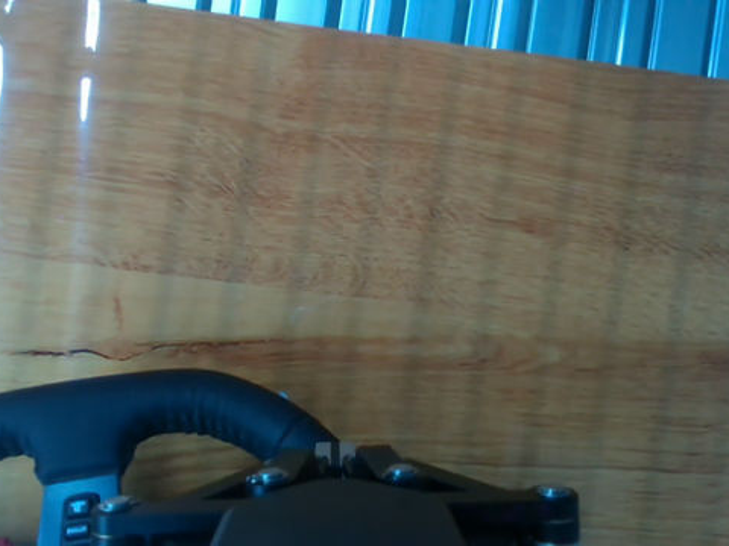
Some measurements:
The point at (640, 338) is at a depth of 17 inches.
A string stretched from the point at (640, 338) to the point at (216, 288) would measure 11 inches.
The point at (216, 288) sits 17 inches from the camera.
